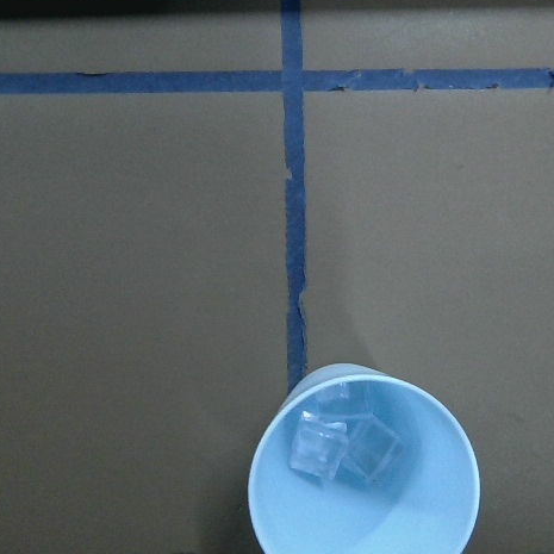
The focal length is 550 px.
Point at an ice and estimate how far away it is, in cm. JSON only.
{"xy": [319, 446], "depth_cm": 25.2}
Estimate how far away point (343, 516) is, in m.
0.234
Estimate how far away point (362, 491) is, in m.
0.247
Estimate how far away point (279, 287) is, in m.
0.263
